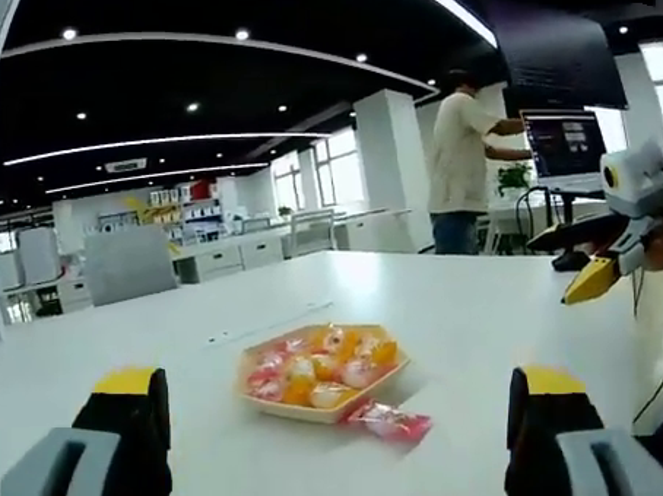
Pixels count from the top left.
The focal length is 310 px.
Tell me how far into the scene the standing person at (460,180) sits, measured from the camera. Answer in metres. It's roughly 1.465 m from the lens.
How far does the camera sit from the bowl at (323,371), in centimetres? Maybe 33.1 cm.
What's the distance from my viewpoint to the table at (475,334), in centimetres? 39.7 cm from the camera.
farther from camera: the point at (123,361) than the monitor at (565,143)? no
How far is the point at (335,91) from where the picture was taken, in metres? It's 4.370 m away.
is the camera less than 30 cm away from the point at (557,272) no
